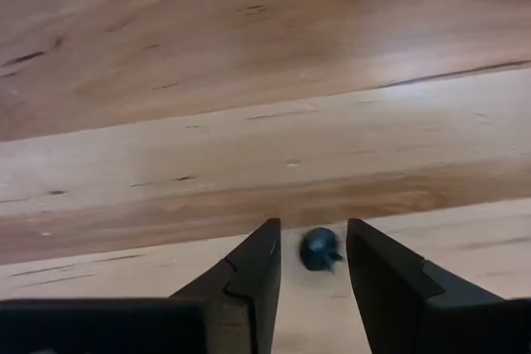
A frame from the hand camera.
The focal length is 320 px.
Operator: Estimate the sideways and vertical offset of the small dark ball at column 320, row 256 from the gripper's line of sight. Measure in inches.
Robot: Right by 0.0 inches, down by 0.4 inches
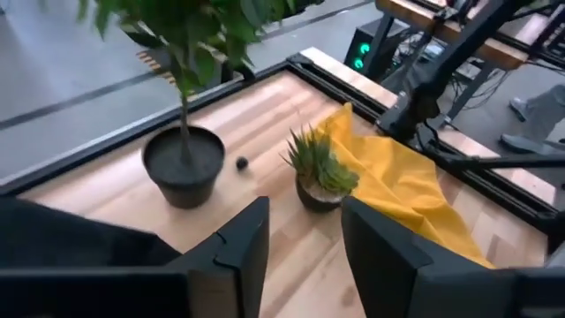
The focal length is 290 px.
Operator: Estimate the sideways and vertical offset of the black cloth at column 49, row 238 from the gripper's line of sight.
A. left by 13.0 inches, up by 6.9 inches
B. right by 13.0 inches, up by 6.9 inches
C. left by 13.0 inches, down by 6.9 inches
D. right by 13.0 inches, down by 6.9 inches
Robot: C.
